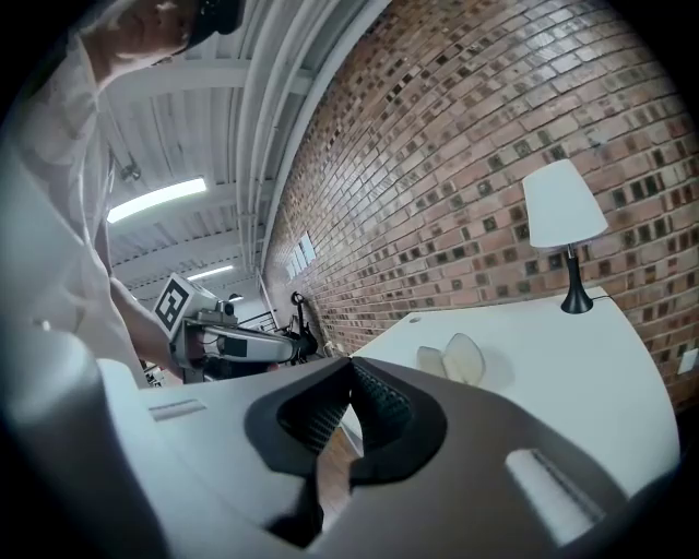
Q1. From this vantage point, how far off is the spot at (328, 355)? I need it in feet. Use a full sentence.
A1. Looking through the camera, the spot at (328, 355) is about 6.9 feet away.

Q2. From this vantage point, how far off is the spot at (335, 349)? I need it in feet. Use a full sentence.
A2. Looking through the camera, the spot at (335, 349) is about 6.2 feet away.

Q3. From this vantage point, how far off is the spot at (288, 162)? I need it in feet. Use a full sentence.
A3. Looking through the camera, the spot at (288, 162) is about 5.1 feet away.

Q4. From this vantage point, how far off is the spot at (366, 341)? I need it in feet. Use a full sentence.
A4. Looking through the camera, the spot at (366, 341) is about 4.2 feet away.

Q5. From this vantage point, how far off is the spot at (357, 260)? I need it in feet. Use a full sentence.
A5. Looking through the camera, the spot at (357, 260) is about 3.6 feet away.

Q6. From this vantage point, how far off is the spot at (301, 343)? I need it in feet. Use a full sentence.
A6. Looking through the camera, the spot at (301, 343) is about 6.4 feet away.

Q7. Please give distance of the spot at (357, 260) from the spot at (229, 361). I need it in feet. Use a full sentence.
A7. In the real scene, the spot at (357, 260) and the spot at (229, 361) are separated by 3.2 feet, point to point.

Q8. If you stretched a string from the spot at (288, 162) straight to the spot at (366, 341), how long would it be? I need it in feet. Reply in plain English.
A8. Straight-line distance, the spot at (288, 162) to the spot at (366, 341): 6.6 feet.

